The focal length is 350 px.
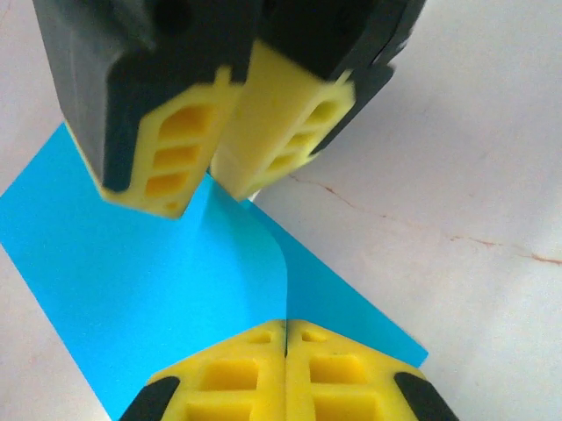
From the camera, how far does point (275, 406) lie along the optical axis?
0.055m

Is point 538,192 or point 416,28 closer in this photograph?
point 538,192

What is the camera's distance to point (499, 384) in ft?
0.341

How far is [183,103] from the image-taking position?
0.063 m

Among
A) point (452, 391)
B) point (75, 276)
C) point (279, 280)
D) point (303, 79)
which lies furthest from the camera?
point (75, 276)

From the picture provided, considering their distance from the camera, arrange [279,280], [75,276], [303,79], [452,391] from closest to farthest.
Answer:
[303,79], [452,391], [279,280], [75,276]

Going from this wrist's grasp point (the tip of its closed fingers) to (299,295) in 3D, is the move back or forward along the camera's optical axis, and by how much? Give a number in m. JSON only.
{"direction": "forward", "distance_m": 0.036}

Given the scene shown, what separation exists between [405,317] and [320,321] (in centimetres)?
2.9

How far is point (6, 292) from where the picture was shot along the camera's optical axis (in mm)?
174

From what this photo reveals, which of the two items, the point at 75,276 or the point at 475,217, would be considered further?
the point at 75,276

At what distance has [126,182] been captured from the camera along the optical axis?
0.256 feet

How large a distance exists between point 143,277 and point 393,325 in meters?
0.104

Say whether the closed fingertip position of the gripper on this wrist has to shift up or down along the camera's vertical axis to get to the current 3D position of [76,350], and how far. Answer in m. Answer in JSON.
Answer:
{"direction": "down", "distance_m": 0.027}

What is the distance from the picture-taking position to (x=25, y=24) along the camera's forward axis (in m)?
0.243

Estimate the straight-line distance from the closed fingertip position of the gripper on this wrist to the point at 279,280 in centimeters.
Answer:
4.0

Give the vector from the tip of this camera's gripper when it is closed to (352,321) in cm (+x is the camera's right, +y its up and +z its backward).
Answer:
(2.3, -0.4, -2.8)

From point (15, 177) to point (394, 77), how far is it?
21.3 centimetres

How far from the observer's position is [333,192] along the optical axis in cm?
13.8

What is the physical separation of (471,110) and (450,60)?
0.083ft

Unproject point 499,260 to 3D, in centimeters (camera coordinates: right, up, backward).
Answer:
(7.2, -1.7, -11.4)

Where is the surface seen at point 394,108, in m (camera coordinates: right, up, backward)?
(0.046, 0.042, -0.141)

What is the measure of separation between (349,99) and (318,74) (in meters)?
0.015

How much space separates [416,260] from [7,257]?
0.665 feet

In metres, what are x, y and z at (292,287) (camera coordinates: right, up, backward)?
(0.004, -0.029, -0.131)

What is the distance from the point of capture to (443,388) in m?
0.108

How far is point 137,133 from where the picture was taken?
0.065 meters
